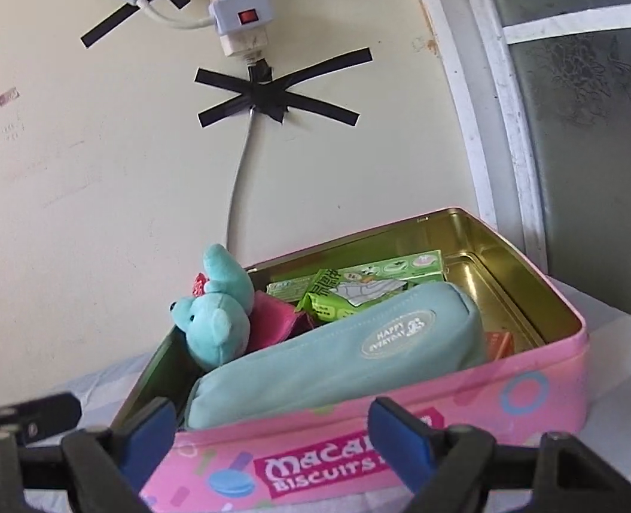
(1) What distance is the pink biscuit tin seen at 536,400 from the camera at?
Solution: 207 millimetres
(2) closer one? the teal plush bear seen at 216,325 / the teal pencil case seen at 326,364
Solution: the teal pencil case
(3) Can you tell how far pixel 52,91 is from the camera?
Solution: 447 millimetres
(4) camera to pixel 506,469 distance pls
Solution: 81 millimetres
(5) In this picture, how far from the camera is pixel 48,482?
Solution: 72 millimetres
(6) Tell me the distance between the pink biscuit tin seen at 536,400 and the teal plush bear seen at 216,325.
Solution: 249 millimetres
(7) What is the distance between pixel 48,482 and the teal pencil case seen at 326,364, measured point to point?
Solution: 232 millimetres
